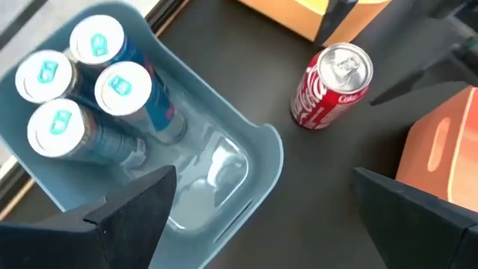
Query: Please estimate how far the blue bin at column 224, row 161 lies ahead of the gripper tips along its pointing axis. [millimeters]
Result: Estimated 210 mm.
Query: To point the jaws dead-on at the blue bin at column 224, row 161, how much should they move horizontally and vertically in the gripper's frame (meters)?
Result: Move the gripper 0.035 m to the left and 0.093 m down.
